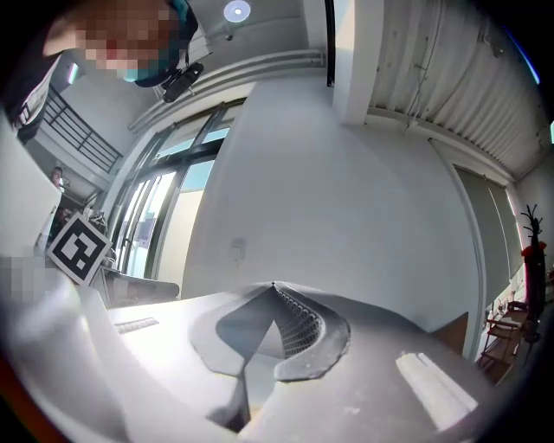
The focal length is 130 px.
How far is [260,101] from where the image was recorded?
138.6 centimetres

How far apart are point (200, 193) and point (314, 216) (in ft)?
4.216

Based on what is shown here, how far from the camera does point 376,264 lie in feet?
1.828

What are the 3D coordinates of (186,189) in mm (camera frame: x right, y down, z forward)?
(-1141, -369, 1454)

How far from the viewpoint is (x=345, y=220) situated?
673mm

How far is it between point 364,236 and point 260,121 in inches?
54.57

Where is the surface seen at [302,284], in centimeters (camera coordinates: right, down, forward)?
(13.0, 32.4, 59.9)

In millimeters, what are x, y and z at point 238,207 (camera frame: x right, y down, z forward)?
(-247, -76, 834)

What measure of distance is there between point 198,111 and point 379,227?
13.379 feet

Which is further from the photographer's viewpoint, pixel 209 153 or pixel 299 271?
pixel 209 153

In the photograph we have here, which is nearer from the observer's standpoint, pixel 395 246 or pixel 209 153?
pixel 395 246

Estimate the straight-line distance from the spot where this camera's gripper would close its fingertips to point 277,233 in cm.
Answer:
61.7

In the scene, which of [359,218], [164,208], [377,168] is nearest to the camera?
[359,218]

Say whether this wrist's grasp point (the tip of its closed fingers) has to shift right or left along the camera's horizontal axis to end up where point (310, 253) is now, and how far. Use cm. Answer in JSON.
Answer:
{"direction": "right", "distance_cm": 18.3}

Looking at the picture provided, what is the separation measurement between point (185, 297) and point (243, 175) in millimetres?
934

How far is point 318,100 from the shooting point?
118.3 centimetres

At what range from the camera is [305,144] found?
0.923 metres

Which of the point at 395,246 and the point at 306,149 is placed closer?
the point at 395,246

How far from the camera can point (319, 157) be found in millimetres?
858

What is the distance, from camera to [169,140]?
2.281 m

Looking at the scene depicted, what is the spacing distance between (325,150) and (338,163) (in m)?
0.152

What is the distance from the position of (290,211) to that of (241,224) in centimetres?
30.4

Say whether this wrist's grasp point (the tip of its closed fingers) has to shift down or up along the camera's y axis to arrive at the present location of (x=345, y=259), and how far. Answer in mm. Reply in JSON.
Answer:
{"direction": "down", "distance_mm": 152}

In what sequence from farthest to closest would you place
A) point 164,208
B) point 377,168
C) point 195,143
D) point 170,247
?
point 195,143 > point 164,208 > point 170,247 > point 377,168

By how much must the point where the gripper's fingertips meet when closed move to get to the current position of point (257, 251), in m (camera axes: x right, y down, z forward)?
(-0.096, 0.128, 0.601)

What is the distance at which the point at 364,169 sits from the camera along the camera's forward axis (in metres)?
0.763

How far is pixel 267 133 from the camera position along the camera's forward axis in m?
1.061
